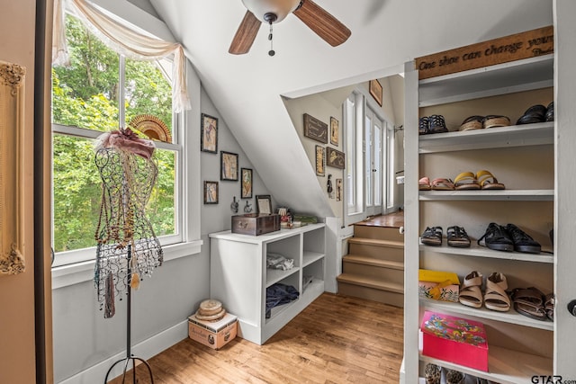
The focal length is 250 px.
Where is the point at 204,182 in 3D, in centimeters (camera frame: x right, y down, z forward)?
(-78, -9, 234)

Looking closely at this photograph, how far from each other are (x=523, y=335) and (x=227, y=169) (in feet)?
8.17

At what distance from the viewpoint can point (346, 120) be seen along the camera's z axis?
347 cm

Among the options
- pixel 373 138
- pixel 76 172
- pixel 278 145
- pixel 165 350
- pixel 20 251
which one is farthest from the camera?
pixel 373 138

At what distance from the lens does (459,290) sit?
141cm

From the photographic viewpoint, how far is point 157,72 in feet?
6.79

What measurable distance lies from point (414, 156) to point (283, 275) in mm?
1617

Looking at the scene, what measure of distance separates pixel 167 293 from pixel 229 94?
179cm

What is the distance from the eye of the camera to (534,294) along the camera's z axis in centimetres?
126

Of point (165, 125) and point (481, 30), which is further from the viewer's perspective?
point (165, 125)

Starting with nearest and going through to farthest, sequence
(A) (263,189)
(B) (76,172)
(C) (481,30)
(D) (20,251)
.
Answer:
(D) (20,251) < (C) (481,30) < (B) (76,172) < (A) (263,189)

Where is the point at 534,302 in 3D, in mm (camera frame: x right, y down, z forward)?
(1178, 530, 1201)

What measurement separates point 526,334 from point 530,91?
1.35 metres

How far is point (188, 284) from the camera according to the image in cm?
220

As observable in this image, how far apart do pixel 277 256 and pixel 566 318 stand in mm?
2143

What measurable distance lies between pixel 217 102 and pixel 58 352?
7.03 ft

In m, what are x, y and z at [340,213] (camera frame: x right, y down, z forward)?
(0.67, 0.28, 3.21)

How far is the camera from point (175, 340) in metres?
2.06

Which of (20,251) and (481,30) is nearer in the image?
(20,251)

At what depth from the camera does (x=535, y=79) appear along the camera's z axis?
1334 mm

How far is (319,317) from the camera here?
2.51 m

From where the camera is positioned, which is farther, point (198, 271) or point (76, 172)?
point (198, 271)

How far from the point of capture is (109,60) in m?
1.76
